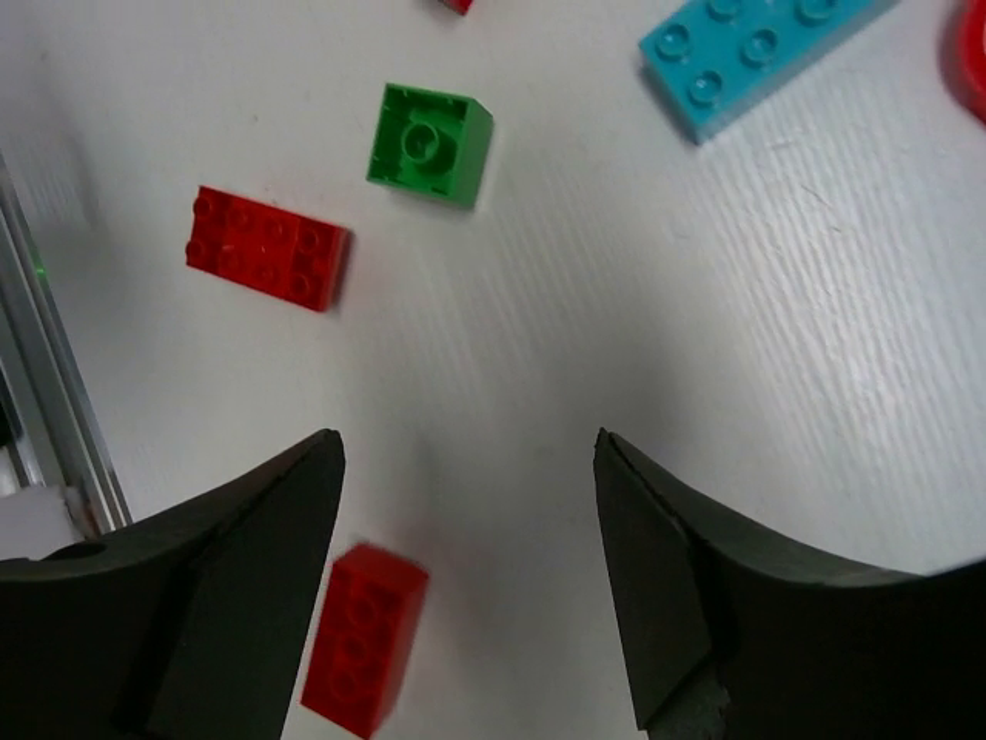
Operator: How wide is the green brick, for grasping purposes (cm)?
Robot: 3.7 cm.
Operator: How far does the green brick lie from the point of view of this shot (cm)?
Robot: 19.9 cm.
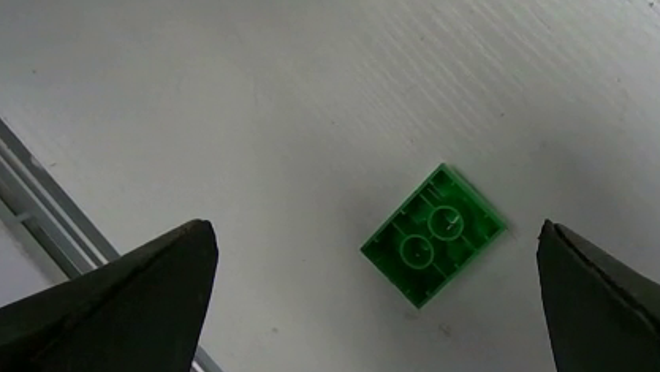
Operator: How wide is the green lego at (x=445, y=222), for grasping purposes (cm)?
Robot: 3.2 cm.
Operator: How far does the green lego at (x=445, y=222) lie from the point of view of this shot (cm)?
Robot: 22.6 cm.
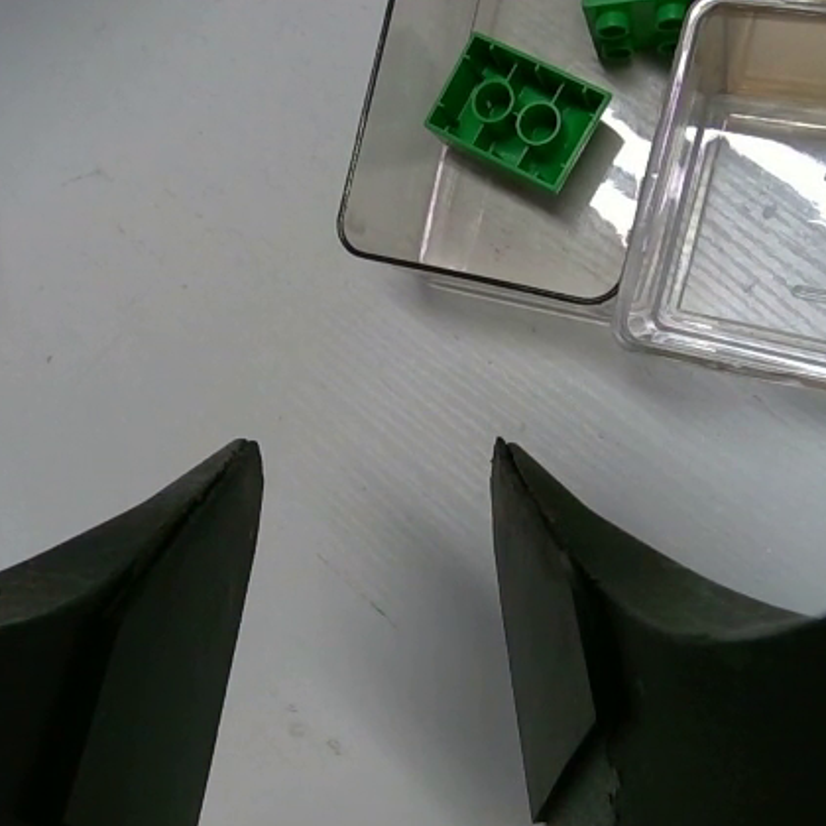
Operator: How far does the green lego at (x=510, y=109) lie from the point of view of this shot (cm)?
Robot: 22.7 cm.
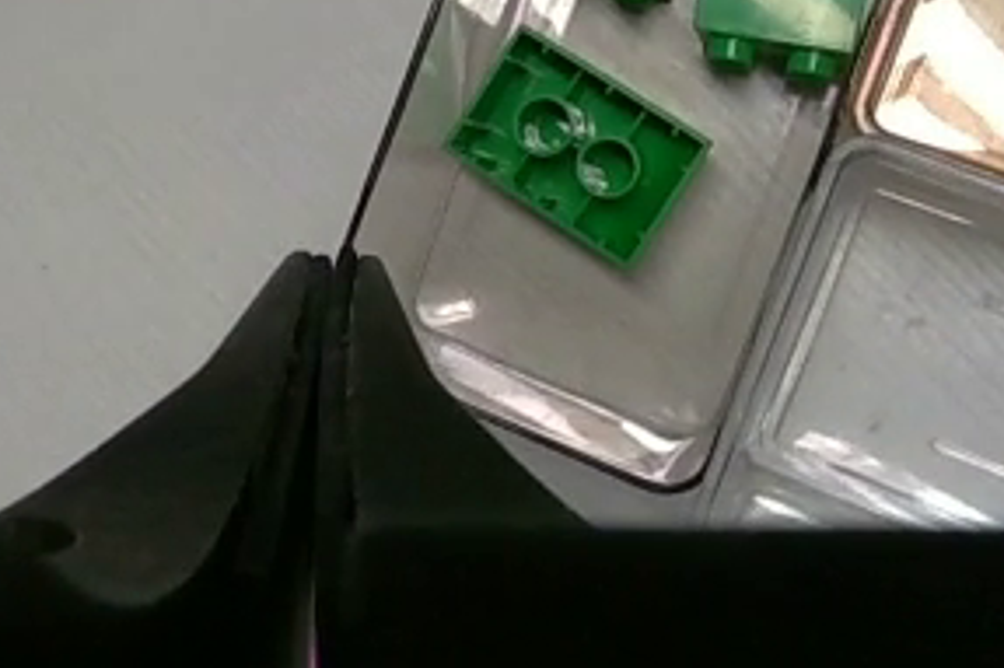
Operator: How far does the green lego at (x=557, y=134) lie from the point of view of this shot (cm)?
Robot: 29.8 cm.
